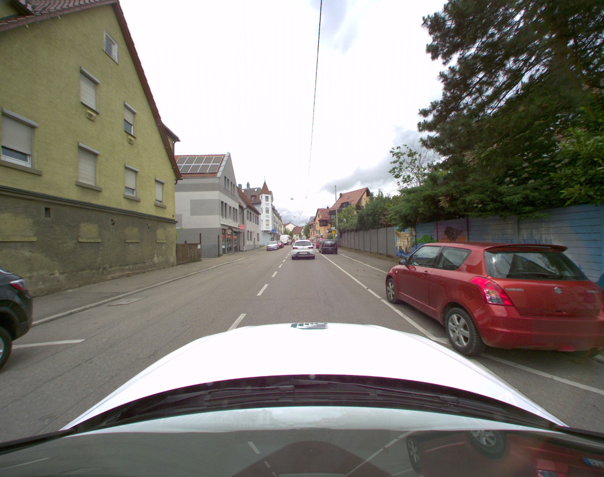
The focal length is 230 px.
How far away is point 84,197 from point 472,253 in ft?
39.5

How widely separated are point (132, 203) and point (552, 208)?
15.4 meters

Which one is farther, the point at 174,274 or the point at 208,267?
the point at 208,267

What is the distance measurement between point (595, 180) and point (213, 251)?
23881mm

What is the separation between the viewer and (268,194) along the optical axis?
57858 mm

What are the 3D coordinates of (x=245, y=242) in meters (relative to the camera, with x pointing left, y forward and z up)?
(9.22, 34.07, -0.81)

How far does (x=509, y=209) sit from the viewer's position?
5767 millimetres

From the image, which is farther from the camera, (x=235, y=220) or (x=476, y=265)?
(x=235, y=220)

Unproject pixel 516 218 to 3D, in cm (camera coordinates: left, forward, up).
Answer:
(-544, 585, 49)

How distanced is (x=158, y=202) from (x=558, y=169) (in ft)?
54.0

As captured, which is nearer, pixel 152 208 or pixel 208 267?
pixel 152 208

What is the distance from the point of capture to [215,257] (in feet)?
73.3

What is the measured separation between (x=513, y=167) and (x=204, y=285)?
9.92 meters

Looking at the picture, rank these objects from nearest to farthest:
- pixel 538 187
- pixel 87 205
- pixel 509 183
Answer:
pixel 538 187, pixel 509 183, pixel 87 205

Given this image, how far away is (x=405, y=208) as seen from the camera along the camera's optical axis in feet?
27.4

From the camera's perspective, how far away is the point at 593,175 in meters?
3.93

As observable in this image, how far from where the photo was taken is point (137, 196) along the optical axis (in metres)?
11.4

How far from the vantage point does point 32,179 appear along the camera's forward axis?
6.83 metres

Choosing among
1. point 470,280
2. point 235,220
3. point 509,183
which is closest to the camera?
point 470,280

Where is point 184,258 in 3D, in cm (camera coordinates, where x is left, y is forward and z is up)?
(844, 1564, -149)

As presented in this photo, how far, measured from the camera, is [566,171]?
4.23 metres

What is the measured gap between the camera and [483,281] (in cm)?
288

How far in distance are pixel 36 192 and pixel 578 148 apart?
13450mm
